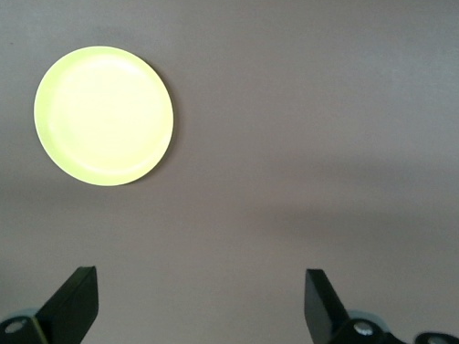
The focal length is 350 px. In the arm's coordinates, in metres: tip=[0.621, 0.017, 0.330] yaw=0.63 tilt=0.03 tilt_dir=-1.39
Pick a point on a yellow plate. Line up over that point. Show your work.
Yellow plate: pixel (103, 115)
Going straight down, the gripper lands at: (221, 158)
Offset right in the picture ≈ -0.159 m
Offset up in the picture ≈ 0.062 m
Picture right, in the arm's axes = (cos(yaw), sin(yaw)) = (cos(0.63), sin(0.63)) = (0.808, 0.589)
Picture up, in the arm's axes = (-sin(yaw), cos(yaw)) = (-0.589, 0.808)
Move = offset right * picture right + offset up * picture up = -0.159 * (0.808, 0.589) + 0.062 * (-0.589, 0.808) = (-0.165, -0.044) m
Target = tip + move = (0.621, 0.017) + (-0.165, -0.044) = (0.456, -0.027) m
Distance to move = sqrt((-0.165)^2 + (-0.044)^2) = 0.171 m
Already lined up (within 0.02 m)? 0.171 >= 0.02, so no
